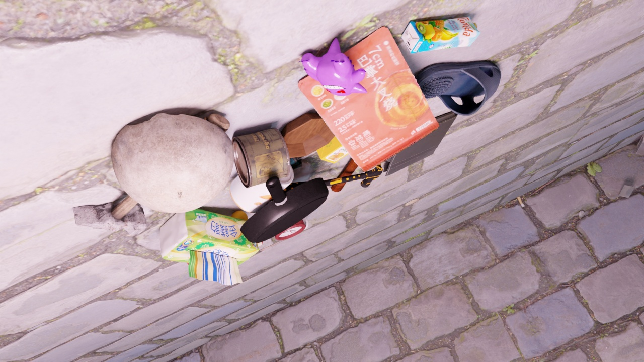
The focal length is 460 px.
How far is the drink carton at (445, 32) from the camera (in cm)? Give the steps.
Opposite edges: (401, 38), (477, 28)
Actual size ≈ 12.0 cm
Size in pixels = √((477 - 401)² + (38 - 28)²) = 77 px
Depth = focal length × actual size / size in pixels = 460 × 12.0 / 77 = 71.7 cm
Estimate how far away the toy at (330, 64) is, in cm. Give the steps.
Opposite edges: (302, 56), (366, 92)
Actual size ≈ 10.6 cm
Size in pixels = √((366 - 302)² + (92 - 56)²) = 73 px
Depth = focal length × actual size / size in pixels = 460 × 10.6 / 73 = 66.8 cm
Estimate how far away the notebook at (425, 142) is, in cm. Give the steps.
Opposite edges: (386, 176), (456, 114)
Actual size ≈ 23.7 cm
Size in pixels = √((456 - 386)² + (176 - 114)²) = 94 px
Depth = focal length × actual size / size in pixels = 460 × 23.7 / 94 = 116.0 cm
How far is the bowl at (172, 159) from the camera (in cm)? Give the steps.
Opposite edges: (111, 160), (233, 160)
Actual size ≈ 18.0 cm
Size in pixels = 233 - 111 = 122 px
Depth = focal length × actual size / size in pixels = 460 × 18.0 / 122 = 67.9 cm
